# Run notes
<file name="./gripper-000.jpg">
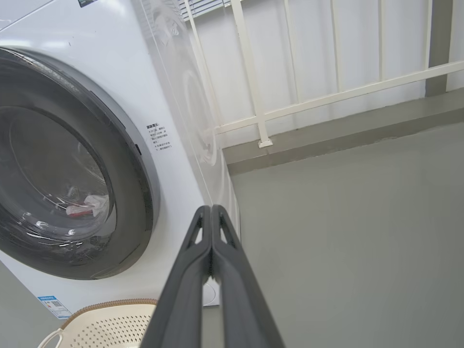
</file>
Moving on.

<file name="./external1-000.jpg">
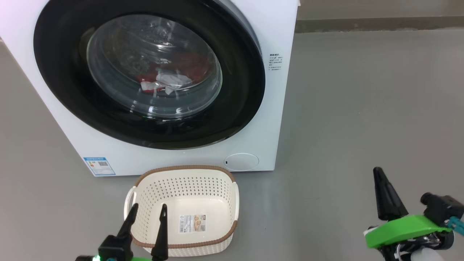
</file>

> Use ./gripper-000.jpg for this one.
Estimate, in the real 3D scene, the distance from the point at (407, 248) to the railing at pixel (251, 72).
around 40.1 inches
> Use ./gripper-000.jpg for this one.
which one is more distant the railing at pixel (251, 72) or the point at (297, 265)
the railing at pixel (251, 72)
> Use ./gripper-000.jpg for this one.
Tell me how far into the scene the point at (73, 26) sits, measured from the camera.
around 12.8 inches
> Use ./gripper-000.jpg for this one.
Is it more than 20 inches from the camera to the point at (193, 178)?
no
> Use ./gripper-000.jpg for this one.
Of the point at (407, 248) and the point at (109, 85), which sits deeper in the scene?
the point at (407, 248)
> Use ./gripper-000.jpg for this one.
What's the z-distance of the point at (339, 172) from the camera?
around 42.7 inches
